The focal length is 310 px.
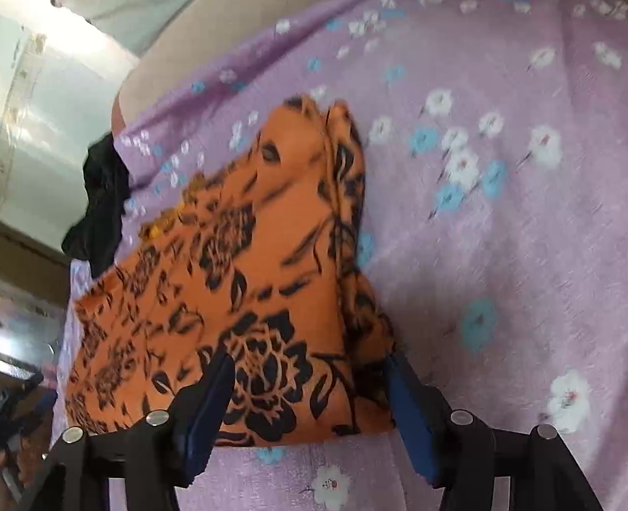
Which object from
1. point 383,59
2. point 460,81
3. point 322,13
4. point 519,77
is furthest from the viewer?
point 322,13

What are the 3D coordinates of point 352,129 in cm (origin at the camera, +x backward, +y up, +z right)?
(-22.1, 9.7, 3.0)

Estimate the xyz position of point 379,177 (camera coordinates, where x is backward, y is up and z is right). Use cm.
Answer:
(-19.7, 5.2, 4.3)

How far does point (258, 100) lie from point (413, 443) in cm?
41.4

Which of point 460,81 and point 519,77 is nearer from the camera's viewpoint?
point 519,77

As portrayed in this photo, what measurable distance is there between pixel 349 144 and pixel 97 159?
0.679 m

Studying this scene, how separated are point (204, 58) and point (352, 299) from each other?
1.525ft

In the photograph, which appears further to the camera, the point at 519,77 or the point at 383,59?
the point at 383,59

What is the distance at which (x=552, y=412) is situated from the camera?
8.3 centimetres

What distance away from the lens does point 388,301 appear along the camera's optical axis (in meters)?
0.157

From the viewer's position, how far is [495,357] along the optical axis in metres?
0.110

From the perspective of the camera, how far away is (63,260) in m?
1.037

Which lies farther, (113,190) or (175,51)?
(113,190)

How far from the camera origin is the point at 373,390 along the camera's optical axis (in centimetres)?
12.7

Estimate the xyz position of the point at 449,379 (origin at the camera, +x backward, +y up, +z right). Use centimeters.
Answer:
(-11.9, -5.4, 6.0)

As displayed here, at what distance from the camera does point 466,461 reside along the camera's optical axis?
0.178 ft

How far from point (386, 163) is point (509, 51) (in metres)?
0.143

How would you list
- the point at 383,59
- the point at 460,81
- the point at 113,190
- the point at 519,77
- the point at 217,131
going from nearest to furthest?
the point at 519,77 < the point at 460,81 < the point at 383,59 < the point at 217,131 < the point at 113,190

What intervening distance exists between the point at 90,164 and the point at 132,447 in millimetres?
829

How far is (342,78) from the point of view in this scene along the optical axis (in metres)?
0.283

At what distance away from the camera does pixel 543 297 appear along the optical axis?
0.346 ft

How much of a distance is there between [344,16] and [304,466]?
0.478 m

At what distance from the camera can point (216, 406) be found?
0.288 ft
